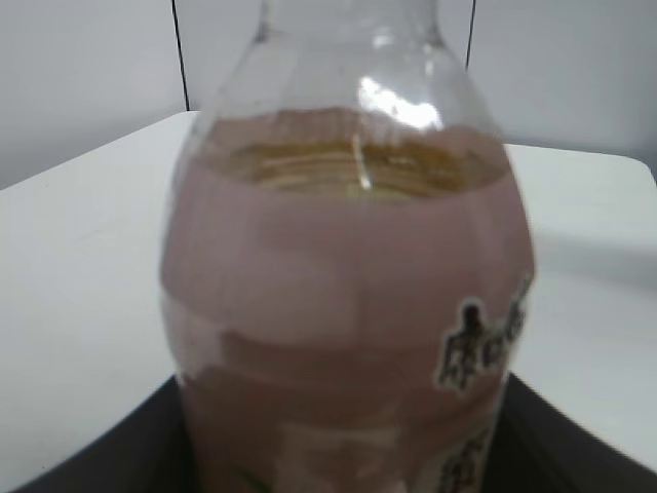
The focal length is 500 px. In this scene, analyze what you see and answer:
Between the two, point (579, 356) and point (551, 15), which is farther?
point (551, 15)

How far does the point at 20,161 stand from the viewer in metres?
0.475

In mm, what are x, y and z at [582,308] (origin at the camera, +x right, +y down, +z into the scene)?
(137, 43, 275)

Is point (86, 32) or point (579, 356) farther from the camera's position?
point (86, 32)

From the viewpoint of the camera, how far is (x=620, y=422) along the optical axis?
0.211 meters

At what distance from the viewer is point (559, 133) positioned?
49.5 cm

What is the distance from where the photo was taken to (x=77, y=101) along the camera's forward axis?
0.510 m

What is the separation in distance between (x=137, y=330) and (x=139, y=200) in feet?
0.521

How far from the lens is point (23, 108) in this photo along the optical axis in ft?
1.533

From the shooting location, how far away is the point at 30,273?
11.75 inches

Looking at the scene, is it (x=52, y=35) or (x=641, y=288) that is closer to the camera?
(x=641, y=288)

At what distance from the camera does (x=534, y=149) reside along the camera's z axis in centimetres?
48.5

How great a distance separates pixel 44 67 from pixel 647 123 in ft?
1.825

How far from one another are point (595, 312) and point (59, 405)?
26.4cm

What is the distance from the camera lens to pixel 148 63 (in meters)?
0.568

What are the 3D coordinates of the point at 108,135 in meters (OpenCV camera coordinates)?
(-0.237, -0.102, 0.548)

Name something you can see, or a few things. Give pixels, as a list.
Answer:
- bottle (349, 308)

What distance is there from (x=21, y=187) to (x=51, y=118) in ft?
0.383
